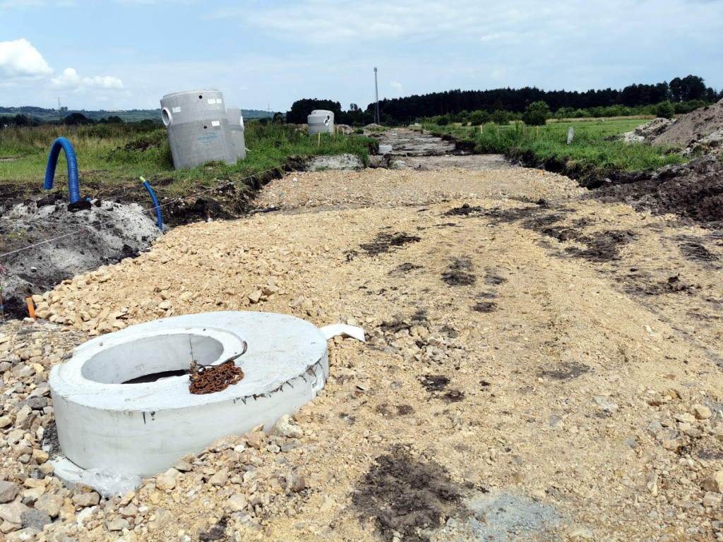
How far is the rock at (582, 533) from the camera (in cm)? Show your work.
Edge pixels: (568, 534), (592, 533)
Actual size ≈ 12.1 cm
Size in pixels = √((592 - 568)² + (534 - 533)²) = 24 px
Focal length ≈ 540 px
Depth = focal length · actual size / size in pixels = 540 · 12.1 / 24 = 272.2 cm
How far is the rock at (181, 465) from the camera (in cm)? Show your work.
Edge pixels: (171, 466), (192, 466)
Actual size ≈ 12.6 cm
Size in pixels = 192 - 171 = 21 px
Depth = focal length · actual size / size in pixels = 540 · 12.6 / 21 = 324.0 cm
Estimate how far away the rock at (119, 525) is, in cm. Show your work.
Edge pixels: (107, 528), (128, 521)
Actual size ≈ 11.7 cm
Size in pixels = √((128 - 107)² + (528 - 521)²) = 22 px
Depth = focal length · actual size / size in pixels = 540 · 11.7 / 22 = 287.2 cm
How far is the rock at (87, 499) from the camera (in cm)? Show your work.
Edge pixels: (72, 501), (100, 497)
Actual size ≈ 17.2 cm
Size in pixels = √((100 - 72)² + (501 - 497)²) = 28 px
Depth = focal length · actual size / size in pixels = 540 · 17.2 / 28 = 331.7 cm
